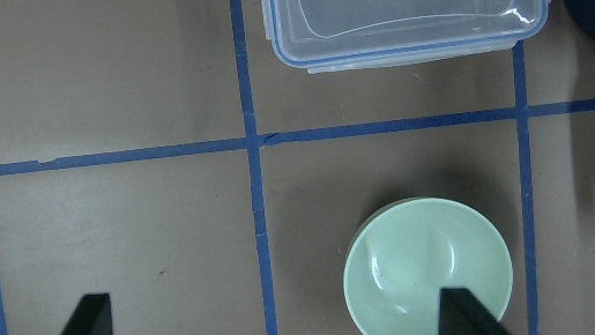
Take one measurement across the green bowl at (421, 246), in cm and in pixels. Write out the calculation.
Actual size ≈ 13.5 cm
Edge pixels: (354, 319), (495, 228)
Size in pixels = √((495 - 354)² + (319 - 228)²) = 168 px
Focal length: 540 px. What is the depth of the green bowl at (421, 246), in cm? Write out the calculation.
Distance from the camera = focal length · actual size / size in pixels = 540 · 13.5 / 168 = 43.4 cm
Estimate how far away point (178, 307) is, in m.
0.490
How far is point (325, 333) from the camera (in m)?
0.491
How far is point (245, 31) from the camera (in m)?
0.466
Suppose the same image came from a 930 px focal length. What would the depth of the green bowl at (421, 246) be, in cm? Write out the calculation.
Distance from the camera = focal length · actual size / size in pixels = 930 · 13.5 / 168 = 74.7 cm
